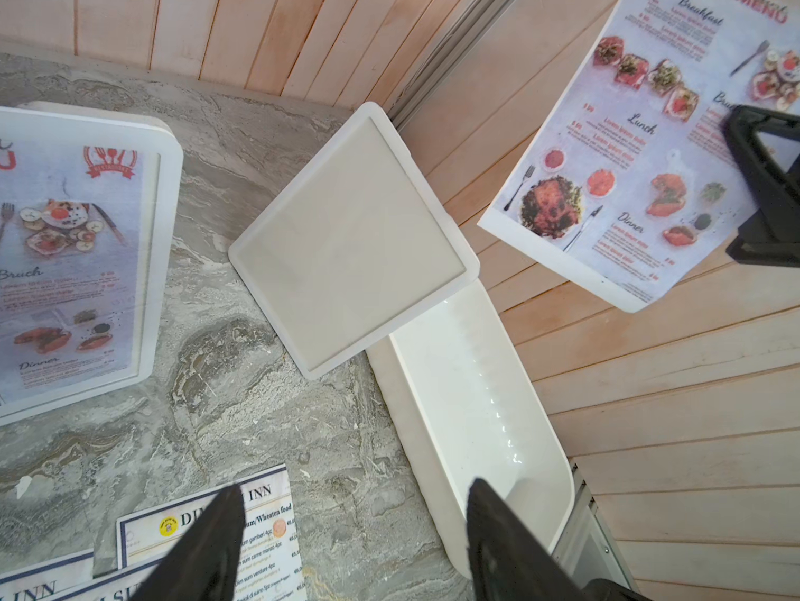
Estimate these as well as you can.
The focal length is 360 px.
Projected onto the approach axis, the distance from the fingertips to the white menu holder at (354, 253) comes to 24.1 cm.
